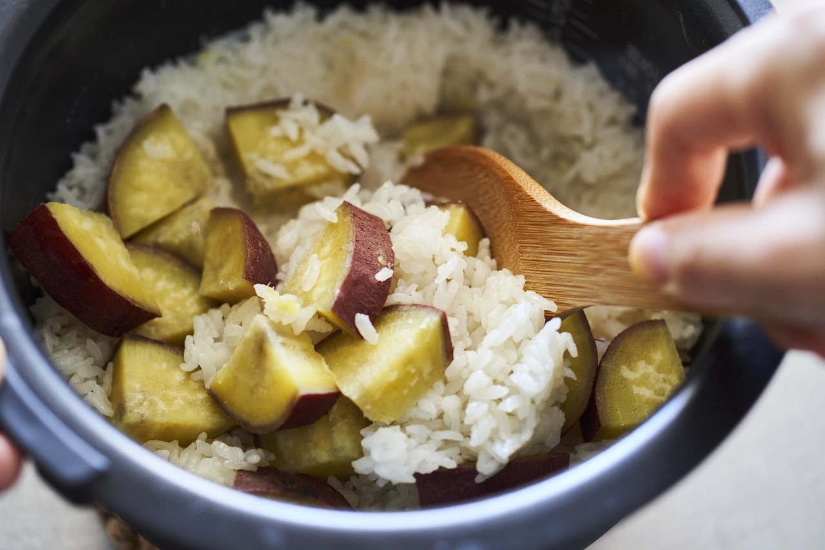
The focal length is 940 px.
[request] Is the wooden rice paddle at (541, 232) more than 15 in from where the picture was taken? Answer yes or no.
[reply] No
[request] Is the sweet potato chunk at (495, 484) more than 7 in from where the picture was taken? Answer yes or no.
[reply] Yes
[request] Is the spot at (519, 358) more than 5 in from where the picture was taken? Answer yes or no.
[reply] Yes
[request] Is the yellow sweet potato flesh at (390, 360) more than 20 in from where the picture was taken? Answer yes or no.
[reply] No
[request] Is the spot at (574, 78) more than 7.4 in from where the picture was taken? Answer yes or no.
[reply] Yes
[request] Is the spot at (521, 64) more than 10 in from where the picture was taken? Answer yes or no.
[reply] Yes
